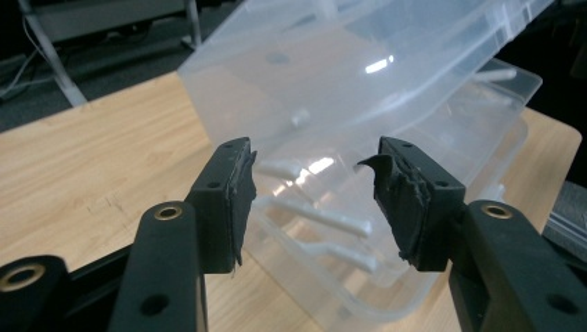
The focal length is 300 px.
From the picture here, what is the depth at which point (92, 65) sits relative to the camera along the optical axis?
1.695m

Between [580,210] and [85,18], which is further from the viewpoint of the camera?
[85,18]

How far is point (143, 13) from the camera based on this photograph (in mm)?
1609

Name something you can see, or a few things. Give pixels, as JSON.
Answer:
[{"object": "lid", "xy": [346, 62]}]

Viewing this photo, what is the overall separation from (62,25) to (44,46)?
130 millimetres

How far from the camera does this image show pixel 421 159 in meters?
0.093

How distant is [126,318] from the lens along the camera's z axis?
0.157ft

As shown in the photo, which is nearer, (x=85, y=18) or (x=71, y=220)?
(x=71, y=220)

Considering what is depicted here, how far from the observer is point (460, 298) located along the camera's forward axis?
0.235 feet

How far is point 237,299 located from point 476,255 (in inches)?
10.42

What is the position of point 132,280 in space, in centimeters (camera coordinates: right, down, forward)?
(-3.0, 2.1, 5.5)

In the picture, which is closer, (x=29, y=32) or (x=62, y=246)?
(x=62, y=246)

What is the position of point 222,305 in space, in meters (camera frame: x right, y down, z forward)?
(-0.068, 0.132, 0.284)

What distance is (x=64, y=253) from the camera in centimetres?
30.6

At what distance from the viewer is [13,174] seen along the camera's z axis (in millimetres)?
368

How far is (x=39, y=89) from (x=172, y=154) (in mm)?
1610

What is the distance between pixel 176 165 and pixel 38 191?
0.519ft

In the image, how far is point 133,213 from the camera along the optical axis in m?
0.343
